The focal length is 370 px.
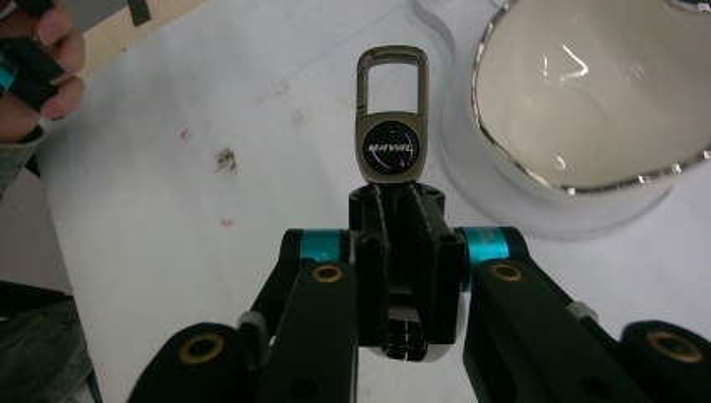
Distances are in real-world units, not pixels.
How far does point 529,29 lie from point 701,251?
18.0cm

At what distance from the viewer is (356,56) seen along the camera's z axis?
314mm

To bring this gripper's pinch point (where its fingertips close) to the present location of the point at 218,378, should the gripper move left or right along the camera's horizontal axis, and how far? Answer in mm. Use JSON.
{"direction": "left", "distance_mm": 28}

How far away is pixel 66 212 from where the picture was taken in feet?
1.077

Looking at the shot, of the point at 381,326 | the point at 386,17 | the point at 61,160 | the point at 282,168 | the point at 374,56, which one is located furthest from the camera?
the point at 61,160

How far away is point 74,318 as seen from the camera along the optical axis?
410 millimetres

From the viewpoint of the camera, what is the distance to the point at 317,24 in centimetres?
33.2

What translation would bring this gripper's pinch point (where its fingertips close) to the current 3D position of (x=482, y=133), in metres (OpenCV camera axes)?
(0.061, -0.046, 0.088)

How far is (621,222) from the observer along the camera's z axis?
0.233 metres

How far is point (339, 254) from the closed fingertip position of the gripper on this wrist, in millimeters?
26

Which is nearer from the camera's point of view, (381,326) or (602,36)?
(381,326)

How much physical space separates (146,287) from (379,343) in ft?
0.908

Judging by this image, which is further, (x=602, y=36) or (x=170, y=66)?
(x=170, y=66)

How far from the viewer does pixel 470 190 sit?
25.3 cm

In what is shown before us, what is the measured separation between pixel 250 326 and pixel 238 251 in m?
0.230

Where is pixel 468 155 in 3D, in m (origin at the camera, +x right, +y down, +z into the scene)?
(0.080, -0.033, 0.254)

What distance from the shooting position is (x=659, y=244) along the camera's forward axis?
0.238 m

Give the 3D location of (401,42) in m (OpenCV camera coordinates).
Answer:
(0.040, -0.135, 0.308)

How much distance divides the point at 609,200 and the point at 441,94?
0.452 ft

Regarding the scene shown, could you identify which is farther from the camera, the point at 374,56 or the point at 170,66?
the point at 170,66

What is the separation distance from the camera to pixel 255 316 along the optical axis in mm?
72

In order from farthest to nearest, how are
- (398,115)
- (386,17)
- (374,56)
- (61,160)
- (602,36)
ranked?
(61,160)
(386,17)
(602,36)
(374,56)
(398,115)

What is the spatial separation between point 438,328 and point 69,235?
1.188ft

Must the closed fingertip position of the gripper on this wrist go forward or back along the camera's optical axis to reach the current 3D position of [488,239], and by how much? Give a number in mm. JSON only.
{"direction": "back", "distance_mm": 25}

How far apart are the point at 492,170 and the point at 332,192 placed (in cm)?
11.7

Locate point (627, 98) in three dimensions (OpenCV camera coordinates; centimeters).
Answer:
(17.1, -6.5, 22.6)

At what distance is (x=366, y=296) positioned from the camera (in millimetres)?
81
